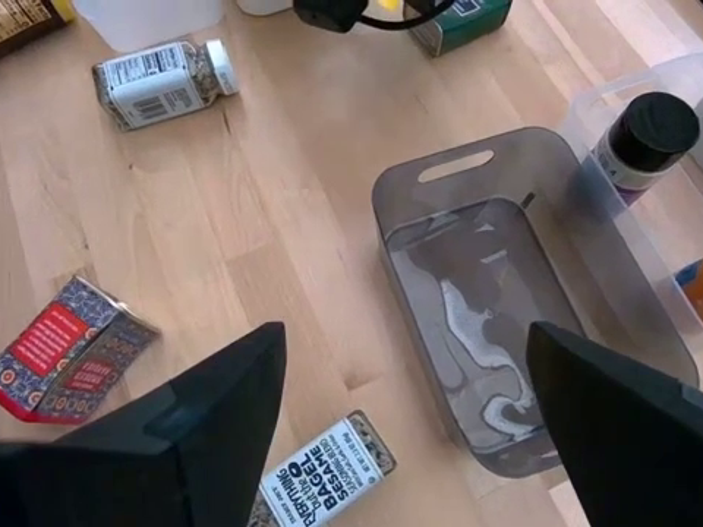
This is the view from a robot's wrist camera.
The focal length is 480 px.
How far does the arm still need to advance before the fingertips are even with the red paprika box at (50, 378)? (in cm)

13.5 cm

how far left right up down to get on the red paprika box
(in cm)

left 19.4 cm, then down 10.1 cm

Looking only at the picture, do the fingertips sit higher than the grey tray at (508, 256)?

no

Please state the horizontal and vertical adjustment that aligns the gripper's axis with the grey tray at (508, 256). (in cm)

right 10.0 cm, then down 6.9 cm

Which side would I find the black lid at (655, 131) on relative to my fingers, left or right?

right

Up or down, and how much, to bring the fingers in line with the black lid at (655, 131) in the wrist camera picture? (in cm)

up 3.3 cm

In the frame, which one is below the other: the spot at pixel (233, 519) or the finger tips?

the spot at pixel (233, 519)

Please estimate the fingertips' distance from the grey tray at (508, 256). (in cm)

28.3 cm

